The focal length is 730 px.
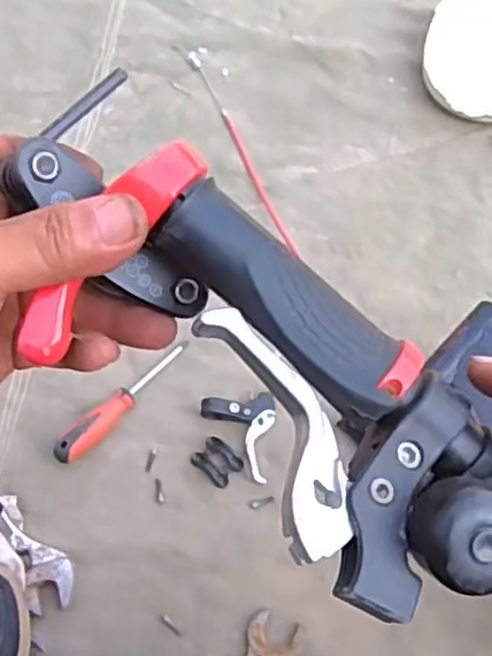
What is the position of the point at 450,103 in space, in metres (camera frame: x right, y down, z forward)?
(0.254, -0.282, 0.999)

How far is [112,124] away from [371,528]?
0.861 metres

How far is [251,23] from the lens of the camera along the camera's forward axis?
1.059 m

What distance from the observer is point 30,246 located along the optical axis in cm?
22.4

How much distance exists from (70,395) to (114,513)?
0.149 m

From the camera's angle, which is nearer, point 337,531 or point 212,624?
point 337,531

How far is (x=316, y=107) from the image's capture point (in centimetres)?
101.0

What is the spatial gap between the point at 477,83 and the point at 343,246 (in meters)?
0.278

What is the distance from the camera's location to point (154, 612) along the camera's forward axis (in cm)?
73.6

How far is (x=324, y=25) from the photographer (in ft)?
3.493

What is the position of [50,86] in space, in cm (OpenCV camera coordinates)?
(-26.2, -31.6, 97.5)

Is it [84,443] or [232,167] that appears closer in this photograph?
[84,443]

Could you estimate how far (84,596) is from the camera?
0.731 metres

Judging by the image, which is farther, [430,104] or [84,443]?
[430,104]

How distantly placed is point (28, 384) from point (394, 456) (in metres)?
0.666

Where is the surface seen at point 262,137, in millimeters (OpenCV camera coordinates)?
(17, -242, 979)

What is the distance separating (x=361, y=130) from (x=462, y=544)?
852mm

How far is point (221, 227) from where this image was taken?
0.244 meters

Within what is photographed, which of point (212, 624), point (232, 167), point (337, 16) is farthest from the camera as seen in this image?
point (337, 16)

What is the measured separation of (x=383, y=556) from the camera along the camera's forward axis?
226mm

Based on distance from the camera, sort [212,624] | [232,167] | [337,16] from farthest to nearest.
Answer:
[337,16]
[232,167]
[212,624]

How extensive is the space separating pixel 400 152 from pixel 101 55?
415 millimetres

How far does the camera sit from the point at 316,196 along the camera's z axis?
0.961m
